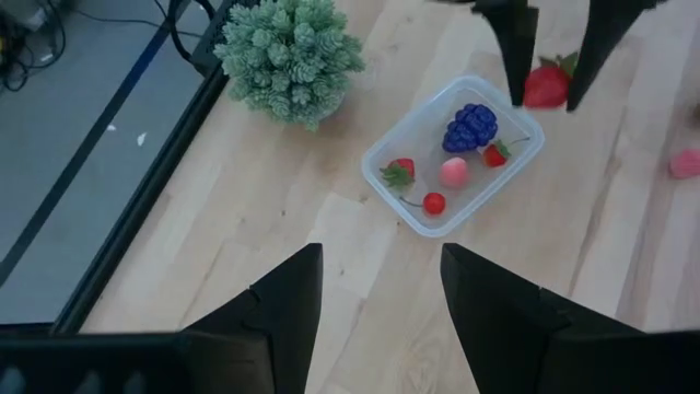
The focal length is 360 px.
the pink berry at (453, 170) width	3 cm
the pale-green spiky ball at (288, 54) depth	34 cm
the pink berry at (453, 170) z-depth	39 cm
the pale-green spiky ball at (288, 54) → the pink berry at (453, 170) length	21 cm
